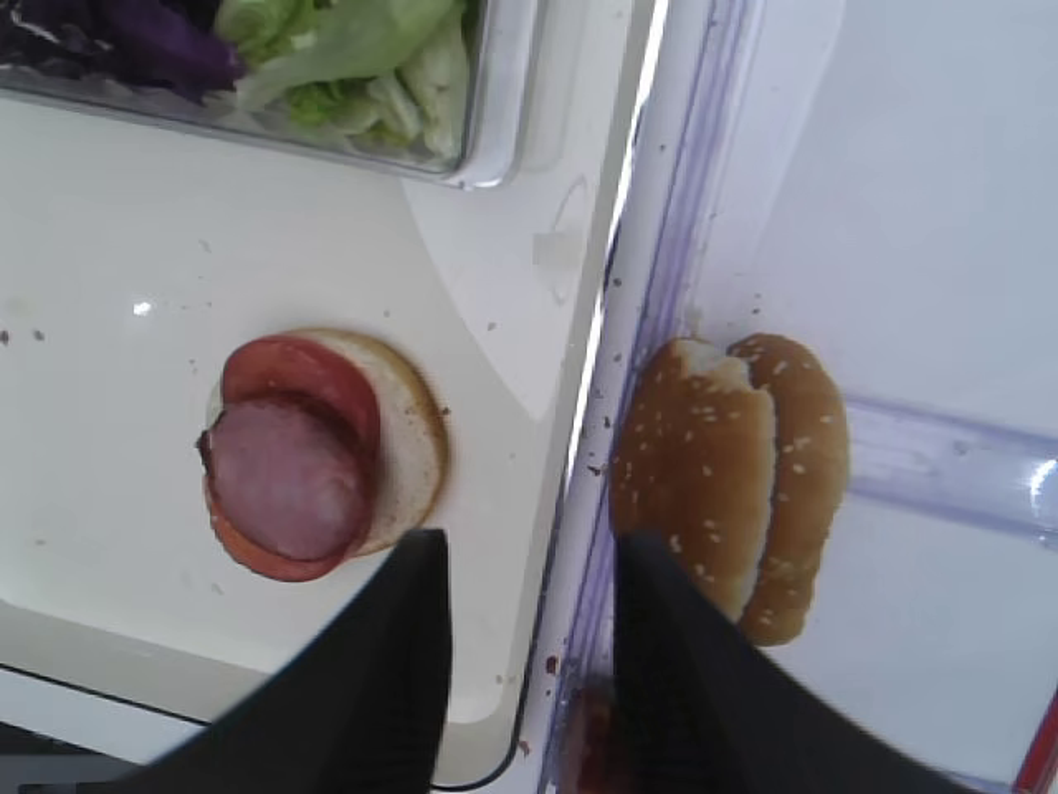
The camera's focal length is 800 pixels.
Input: What's the camera depth reading for the meat patty located at (288, 472), in millimeters? Tell me briefly.
Output: It's roughly 267 mm from the lens.
Input: What's the camera depth reading for the tomato slice located at (270, 364), in millimeters? Tell me briefly.
Output: It's roughly 269 mm from the lens.
Input: Not the length, the width: how wide is the meat patty located at (288, 472), in millimeters? Tell me briefly.
Output: Somewhere near 59 mm.
